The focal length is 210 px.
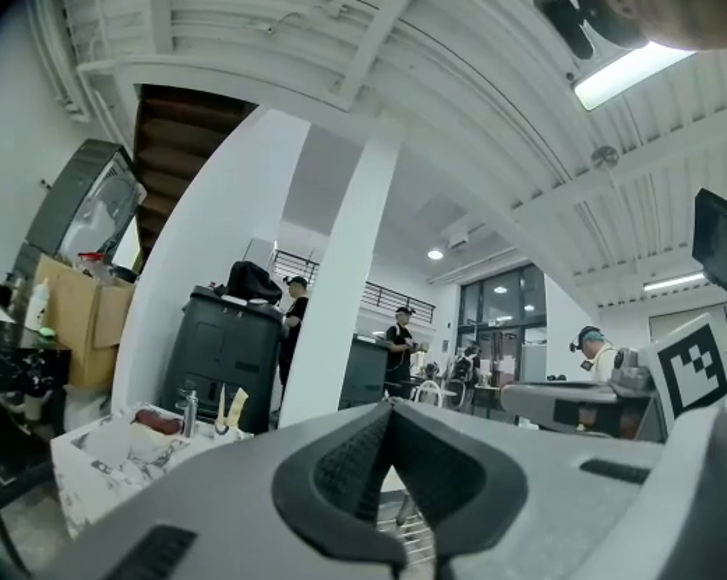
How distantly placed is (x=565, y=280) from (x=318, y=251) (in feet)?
20.32

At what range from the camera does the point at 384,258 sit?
636.7cm

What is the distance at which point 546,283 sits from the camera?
429.9 cm

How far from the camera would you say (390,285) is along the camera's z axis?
634.4 cm

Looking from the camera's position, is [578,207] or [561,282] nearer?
[578,207]

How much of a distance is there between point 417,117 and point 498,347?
5.86 meters

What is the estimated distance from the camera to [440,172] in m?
1.48

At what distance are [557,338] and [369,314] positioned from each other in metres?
5.17

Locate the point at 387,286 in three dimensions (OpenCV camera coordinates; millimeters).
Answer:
(712, -110, 6326)

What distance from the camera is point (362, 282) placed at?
953 millimetres

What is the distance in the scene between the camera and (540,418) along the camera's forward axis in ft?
0.36

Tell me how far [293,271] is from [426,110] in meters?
5.58

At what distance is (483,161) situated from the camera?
4.881 feet

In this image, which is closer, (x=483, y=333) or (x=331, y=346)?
(x=331, y=346)

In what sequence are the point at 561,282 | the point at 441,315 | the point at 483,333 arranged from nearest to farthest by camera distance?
1. the point at 561,282
2. the point at 483,333
3. the point at 441,315

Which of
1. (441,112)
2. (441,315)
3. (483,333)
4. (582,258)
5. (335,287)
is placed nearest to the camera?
(335,287)

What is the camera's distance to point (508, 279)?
5471mm

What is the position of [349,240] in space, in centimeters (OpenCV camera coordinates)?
(-6.7, -23.1, 97.6)

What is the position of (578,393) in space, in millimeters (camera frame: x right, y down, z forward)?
(148, 72, 91)

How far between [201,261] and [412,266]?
5950 millimetres

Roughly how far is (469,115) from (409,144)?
20.12 inches

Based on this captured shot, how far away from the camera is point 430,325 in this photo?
626.5 centimetres

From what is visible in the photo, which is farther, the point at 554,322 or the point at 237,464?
the point at 554,322
